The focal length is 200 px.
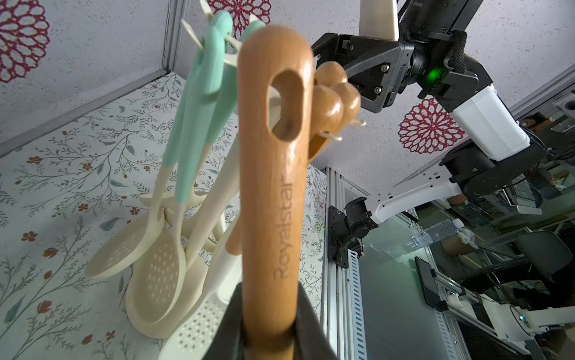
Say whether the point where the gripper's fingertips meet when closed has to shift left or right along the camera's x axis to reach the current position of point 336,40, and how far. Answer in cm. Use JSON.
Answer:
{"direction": "right", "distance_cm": 7.2}

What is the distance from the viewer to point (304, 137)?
52mm

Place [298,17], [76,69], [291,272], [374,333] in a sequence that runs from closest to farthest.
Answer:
1. [291,272]
2. [76,69]
3. [374,333]
4. [298,17]

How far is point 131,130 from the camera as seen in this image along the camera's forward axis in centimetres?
49.7

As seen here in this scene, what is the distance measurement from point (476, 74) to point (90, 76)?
0.742 meters

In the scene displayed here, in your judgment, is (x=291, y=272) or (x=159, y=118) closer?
(x=291, y=272)

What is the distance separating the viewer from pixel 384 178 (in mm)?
864

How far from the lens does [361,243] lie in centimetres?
62.2

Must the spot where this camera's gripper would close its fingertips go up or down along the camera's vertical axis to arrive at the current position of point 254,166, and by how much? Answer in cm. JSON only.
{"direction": "up", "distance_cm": 5.3}

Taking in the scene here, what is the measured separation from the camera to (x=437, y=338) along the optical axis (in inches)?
23.70

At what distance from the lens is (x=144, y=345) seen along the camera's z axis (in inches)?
12.07

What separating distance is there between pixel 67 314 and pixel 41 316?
0.028 m

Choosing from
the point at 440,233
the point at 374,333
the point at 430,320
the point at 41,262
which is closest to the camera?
the point at 41,262

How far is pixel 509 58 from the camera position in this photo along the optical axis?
0.537 metres

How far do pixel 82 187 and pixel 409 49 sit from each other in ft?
1.815

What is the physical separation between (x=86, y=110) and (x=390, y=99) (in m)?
0.637

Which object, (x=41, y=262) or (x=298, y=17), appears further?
(x=298, y=17)

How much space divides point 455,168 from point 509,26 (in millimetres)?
392

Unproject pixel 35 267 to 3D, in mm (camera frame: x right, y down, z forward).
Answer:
(-356, 125, 300)

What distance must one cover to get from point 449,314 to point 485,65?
2.440 ft

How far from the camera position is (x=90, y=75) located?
0.474 metres

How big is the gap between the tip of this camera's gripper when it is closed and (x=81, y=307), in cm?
37.4

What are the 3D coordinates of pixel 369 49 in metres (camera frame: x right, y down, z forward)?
(0.100, -0.126, 0.210)

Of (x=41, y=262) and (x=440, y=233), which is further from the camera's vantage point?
(x=440, y=233)

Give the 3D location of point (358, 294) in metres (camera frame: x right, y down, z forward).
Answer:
(0.234, 0.298, 0.550)

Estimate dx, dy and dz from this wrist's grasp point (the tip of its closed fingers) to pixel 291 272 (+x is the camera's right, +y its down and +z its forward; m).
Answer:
(0.005, -0.024, -0.035)

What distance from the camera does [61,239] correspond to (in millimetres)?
331
